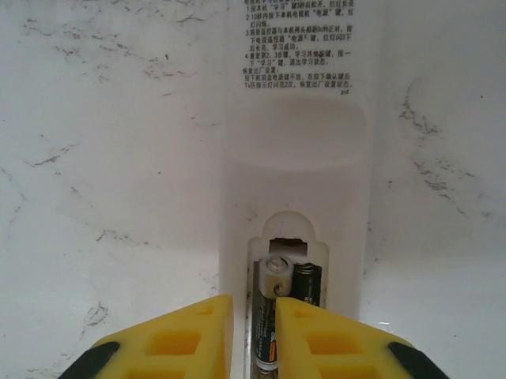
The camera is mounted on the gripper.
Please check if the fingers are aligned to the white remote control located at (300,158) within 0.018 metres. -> no
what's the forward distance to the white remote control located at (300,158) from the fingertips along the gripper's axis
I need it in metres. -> 0.020 metres
